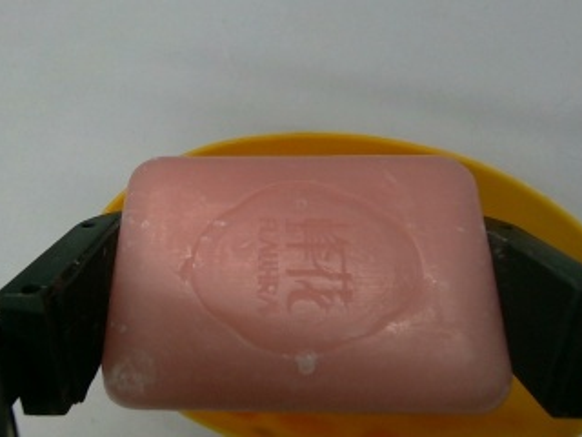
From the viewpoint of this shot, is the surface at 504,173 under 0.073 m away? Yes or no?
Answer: No.
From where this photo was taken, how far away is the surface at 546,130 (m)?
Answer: 0.157 m.
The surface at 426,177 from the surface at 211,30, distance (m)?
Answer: 0.144 m.
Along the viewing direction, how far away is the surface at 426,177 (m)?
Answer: 0.084 m.
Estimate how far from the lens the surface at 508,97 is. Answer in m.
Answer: 0.162 m.
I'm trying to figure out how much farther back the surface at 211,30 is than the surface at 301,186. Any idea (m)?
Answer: 0.102 m.
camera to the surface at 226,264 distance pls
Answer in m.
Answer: 0.075 m.
